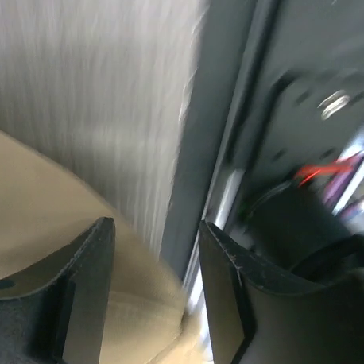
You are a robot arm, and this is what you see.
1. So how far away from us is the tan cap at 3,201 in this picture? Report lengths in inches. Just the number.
5.6
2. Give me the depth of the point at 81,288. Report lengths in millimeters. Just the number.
86
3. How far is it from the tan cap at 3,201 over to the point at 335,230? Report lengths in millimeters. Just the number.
182
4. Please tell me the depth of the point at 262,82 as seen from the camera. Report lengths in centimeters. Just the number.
18.3
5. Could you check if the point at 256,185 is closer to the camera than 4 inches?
No
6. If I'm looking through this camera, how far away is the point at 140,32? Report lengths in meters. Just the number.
0.144
